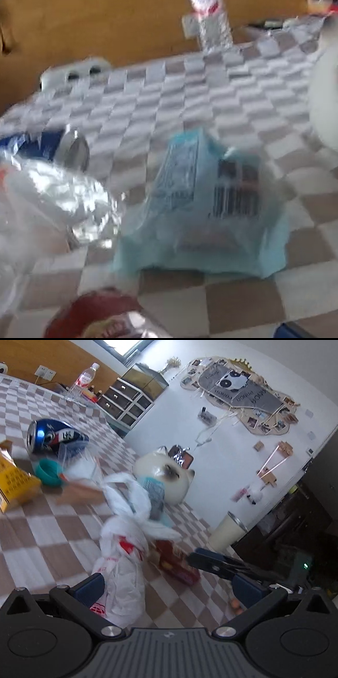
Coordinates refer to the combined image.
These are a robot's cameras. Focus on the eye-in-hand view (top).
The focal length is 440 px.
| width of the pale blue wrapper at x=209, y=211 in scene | 8.7 centimetres |
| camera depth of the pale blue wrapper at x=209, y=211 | 24.7 centimetres |
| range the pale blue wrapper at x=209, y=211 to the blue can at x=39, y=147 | 18.3 centimetres |
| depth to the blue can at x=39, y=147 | 36.8 centimetres |
